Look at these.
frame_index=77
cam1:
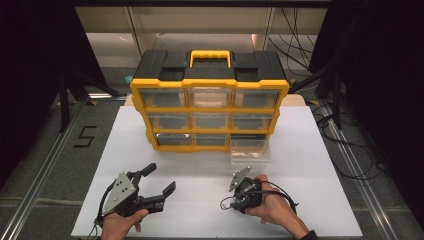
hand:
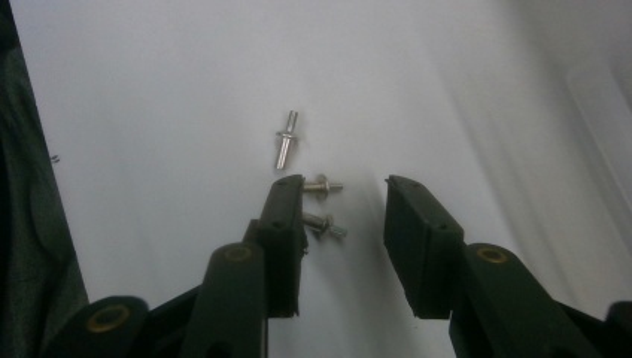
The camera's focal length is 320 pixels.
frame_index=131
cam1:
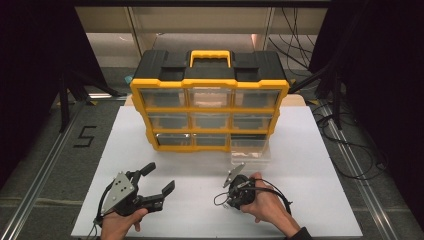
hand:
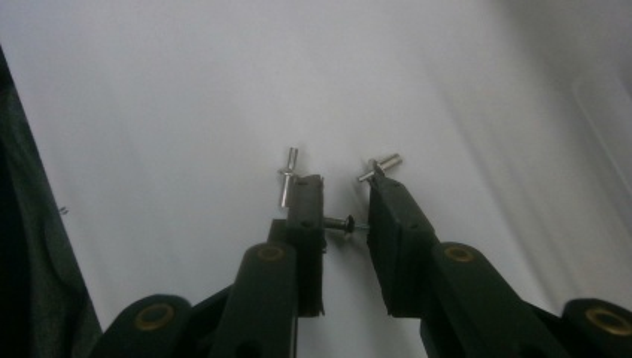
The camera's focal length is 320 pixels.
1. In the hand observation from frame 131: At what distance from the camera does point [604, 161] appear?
I'd say 11.3 cm.
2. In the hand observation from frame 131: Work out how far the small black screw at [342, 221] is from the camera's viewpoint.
That's 11.4 cm.
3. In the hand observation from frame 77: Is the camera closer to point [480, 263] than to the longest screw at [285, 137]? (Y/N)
Y
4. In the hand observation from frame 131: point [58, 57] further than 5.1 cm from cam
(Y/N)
Y
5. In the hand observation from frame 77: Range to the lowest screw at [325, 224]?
It's about 11.4 cm away.
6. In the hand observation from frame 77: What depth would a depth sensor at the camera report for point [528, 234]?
Roughly 11.3 cm from the viewpoint.
